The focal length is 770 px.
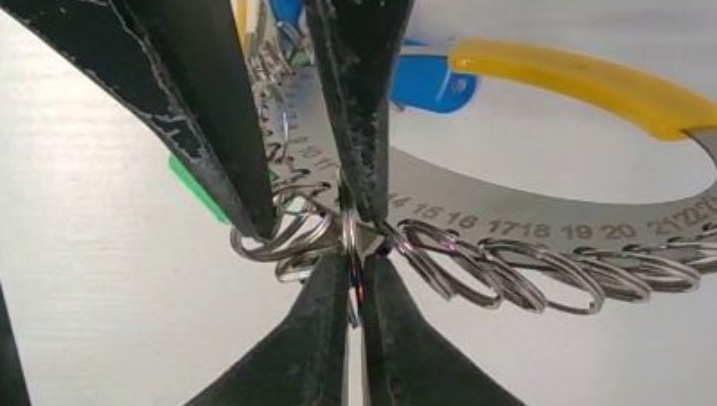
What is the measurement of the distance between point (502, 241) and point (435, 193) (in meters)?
0.022

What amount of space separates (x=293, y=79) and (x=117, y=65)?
106 millimetres

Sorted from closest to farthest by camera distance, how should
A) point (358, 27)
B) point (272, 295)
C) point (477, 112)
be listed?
point (358, 27) < point (477, 112) < point (272, 295)

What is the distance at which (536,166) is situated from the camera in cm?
28.9

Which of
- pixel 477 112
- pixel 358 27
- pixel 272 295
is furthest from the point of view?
pixel 272 295

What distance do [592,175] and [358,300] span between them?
0.618 feet

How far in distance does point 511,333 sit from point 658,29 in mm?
134

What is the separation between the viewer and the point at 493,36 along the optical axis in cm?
26.8

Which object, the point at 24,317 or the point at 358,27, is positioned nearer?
the point at 358,27

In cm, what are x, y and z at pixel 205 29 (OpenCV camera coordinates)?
(-2.2, -2.6, 11.3)

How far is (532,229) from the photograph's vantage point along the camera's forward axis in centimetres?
14.4

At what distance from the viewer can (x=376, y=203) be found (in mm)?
134

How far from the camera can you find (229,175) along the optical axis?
120mm

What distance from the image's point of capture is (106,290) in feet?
1.041

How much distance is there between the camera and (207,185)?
123 mm

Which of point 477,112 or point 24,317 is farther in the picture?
point 24,317

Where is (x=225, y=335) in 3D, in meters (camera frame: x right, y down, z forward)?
(-0.056, 0.055, 0.325)

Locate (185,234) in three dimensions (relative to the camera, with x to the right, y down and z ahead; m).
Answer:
(-0.068, 0.012, 0.305)

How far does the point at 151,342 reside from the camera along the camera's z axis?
0.328m

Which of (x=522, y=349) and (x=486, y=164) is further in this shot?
(x=522, y=349)

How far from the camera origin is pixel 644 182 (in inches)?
11.45

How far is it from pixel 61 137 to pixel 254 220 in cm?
18.5

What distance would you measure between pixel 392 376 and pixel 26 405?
0.320 m
